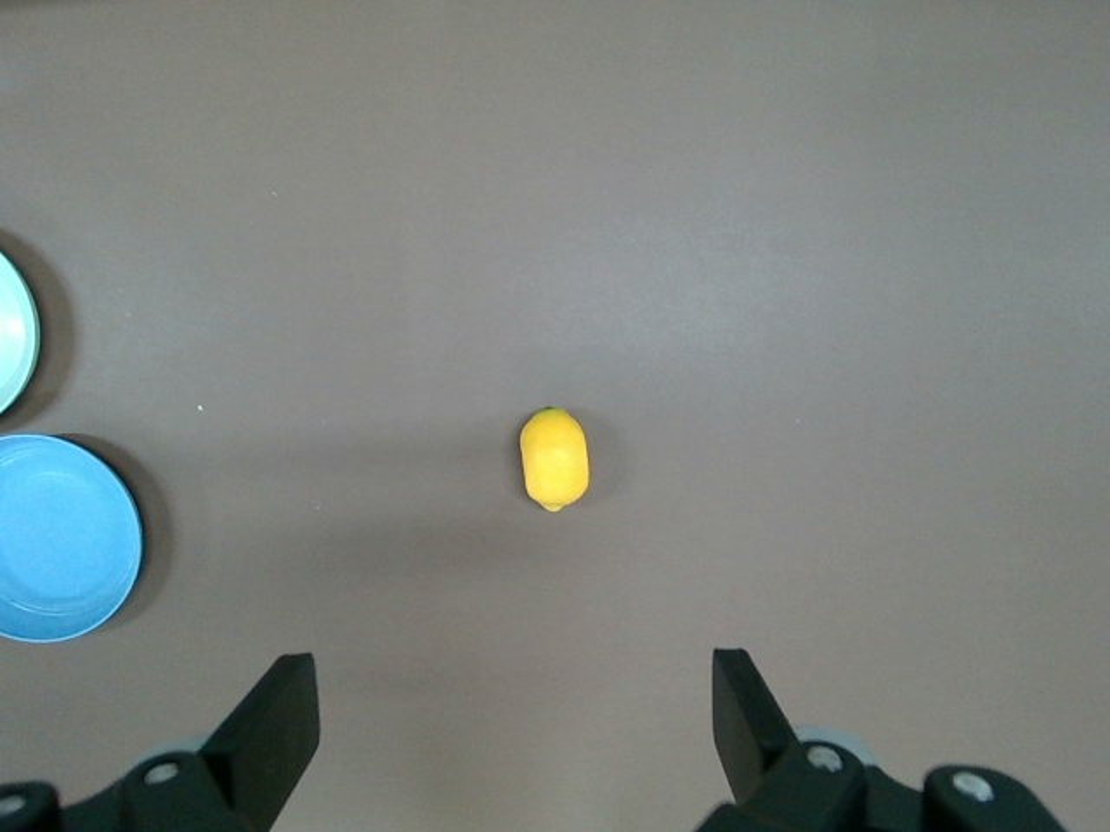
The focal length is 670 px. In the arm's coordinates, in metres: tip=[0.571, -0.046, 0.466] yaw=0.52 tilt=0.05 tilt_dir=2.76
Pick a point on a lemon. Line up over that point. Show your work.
Lemon: pixel (552, 441)
Going straight down, the gripper lands at: (557, 452)
Gap right in the image ≈ -0.005 m
Gap up in the image ≈ 0.010 m
Image right, in the arm's axes = (cos(yaw), sin(yaw)) = (cos(0.52), sin(0.52)) = (0.868, 0.497)
Image up, in the arm's axes = (-sin(yaw), cos(yaw)) = (-0.497, 0.868)
Move = gap right · image right + gap up · image up = -0.005 · (0.868, 0.497) + 0.010 · (-0.497, 0.868) = (-0.009, 0.006) m
Goal = tip + move = (0.571, -0.046) + (-0.009, 0.006) = (0.562, -0.040) m
Length of the move = √((-0.009)² + 0.006²) = 0.011 m
Lined up to begin with (within 0.02 m)? 0.011 < 0.02, so yes
